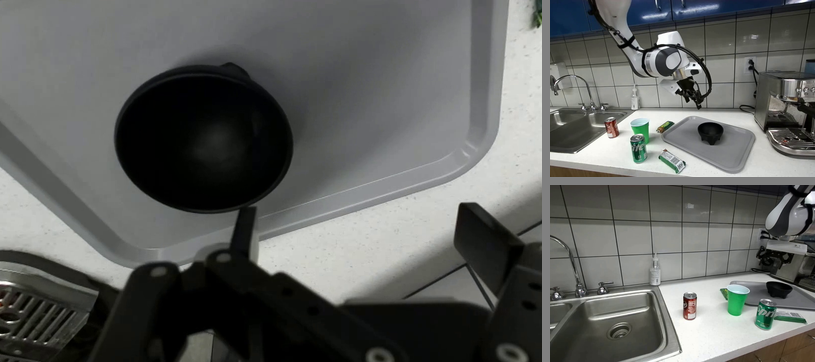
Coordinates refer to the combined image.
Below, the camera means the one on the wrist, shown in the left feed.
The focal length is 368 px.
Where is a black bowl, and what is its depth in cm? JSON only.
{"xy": [204, 141], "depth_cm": 27.9}
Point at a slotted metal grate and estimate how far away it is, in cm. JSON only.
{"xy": [45, 324], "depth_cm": 41.1}
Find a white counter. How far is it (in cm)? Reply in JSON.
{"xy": [541, 111], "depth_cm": 35.7}
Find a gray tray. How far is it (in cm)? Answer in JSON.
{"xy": [379, 95], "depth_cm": 32.1}
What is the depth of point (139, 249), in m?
0.41
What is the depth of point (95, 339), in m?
0.45
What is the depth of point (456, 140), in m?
0.36
